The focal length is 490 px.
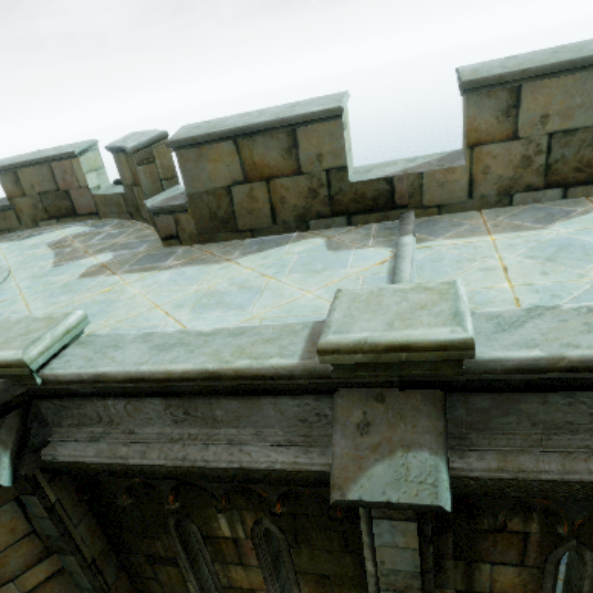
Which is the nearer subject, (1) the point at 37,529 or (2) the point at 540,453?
(2) the point at 540,453

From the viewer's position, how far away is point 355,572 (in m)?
4.67

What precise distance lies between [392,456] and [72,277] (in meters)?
5.72

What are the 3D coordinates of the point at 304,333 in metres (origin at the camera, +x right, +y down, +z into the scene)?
(0.06, 0.31, 3.87)

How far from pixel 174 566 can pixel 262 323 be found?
3.20 metres

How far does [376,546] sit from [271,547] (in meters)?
1.60

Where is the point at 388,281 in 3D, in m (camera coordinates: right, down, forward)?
(0.89, -0.11, 4.94)

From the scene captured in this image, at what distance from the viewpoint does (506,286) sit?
14.4 feet

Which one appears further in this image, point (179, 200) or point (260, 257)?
point (179, 200)

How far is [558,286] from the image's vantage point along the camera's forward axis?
13.9ft

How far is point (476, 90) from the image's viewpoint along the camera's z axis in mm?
6011

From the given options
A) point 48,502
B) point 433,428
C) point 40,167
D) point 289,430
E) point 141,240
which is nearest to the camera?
point 433,428

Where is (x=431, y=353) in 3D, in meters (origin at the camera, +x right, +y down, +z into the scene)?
(0.83, 0.37, 3.08)

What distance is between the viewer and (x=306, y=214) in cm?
697

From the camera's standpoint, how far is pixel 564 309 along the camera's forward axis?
3557 millimetres

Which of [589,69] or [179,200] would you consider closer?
[589,69]

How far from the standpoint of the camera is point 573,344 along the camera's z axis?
123 inches

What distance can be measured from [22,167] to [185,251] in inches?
242

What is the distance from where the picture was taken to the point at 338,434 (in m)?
3.39

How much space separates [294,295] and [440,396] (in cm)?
209

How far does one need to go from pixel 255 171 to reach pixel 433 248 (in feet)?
8.76

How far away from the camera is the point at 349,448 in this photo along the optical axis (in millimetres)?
3319

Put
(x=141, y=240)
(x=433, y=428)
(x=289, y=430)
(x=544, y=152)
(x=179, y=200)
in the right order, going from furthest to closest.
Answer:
(x=141, y=240) → (x=179, y=200) → (x=544, y=152) → (x=289, y=430) → (x=433, y=428)
